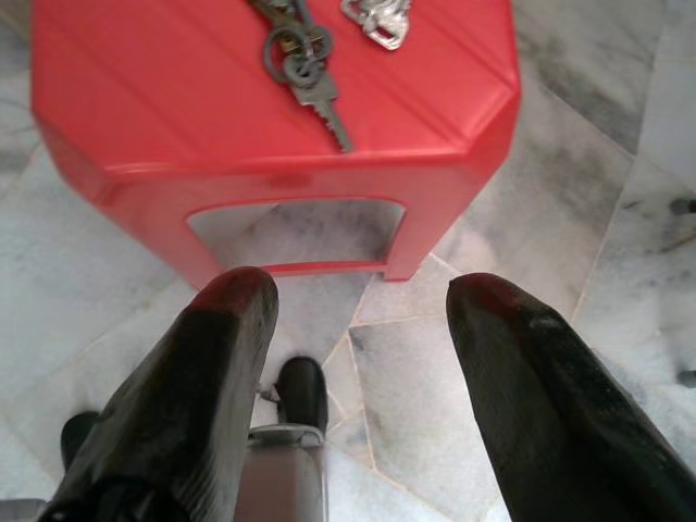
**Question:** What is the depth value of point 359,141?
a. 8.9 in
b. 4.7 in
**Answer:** a. 8.9 in

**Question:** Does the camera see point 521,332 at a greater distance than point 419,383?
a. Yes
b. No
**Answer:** b. No

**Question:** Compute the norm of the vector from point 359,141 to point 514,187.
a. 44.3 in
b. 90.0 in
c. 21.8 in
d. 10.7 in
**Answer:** c. 21.8 in

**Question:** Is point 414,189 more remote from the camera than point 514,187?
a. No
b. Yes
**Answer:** a. No

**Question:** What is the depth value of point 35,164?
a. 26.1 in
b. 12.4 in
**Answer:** a. 26.1 in

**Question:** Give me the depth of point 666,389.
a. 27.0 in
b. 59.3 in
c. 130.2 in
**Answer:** a. 27.0 in

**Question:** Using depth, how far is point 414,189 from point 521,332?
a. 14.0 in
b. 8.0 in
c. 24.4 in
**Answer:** b. 8.0 in

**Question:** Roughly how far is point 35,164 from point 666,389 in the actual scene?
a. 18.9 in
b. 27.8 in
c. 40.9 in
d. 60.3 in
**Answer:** c. 40.9 in

